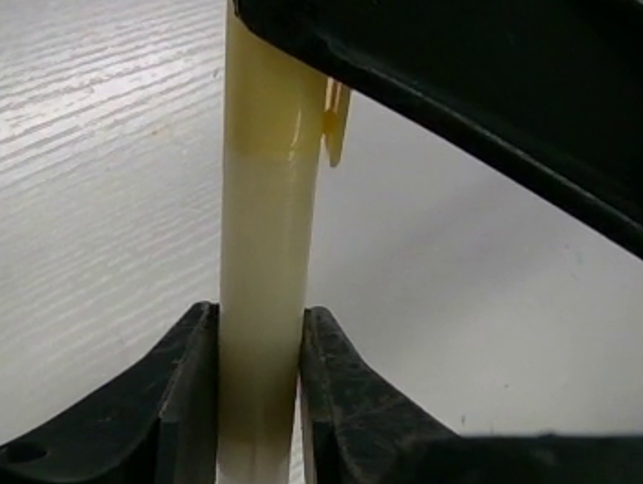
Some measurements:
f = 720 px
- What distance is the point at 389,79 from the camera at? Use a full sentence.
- From the viewpoint of this photo, the point at 389,79 is 0.085 metres away.
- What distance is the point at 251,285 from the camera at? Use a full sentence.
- From the viewpoint of this photo, the point at 251,285 is 0.113 metres away.
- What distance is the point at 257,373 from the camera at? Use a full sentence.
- From the viewpoint of this photo, the point at 257,373 is 0.102 metres away.
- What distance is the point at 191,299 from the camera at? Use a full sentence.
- From the viewpoint of this photo, the point at 191,299 is 0.263 metres away.
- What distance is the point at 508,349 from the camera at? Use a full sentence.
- From the viewpoint of this photo, the point at 508,349 is 0.327 metres away.
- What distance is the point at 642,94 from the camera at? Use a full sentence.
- From the viewpoint of this photo, the point at 642,94 is 0.086 metres away.
